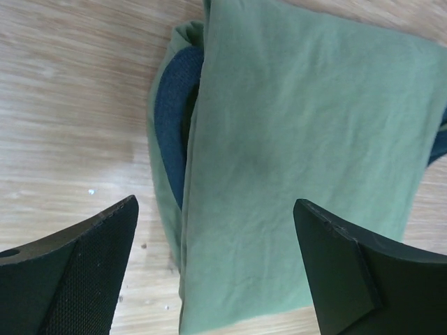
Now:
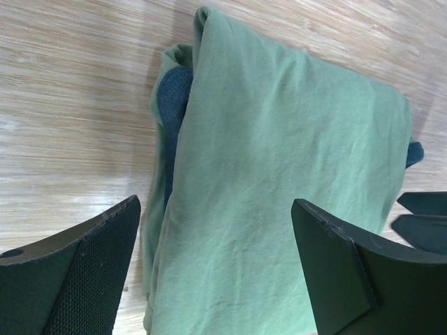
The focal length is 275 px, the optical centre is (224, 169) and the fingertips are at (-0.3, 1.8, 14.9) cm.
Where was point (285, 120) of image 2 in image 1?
[316, 96]
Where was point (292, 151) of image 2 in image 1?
[323, 128]
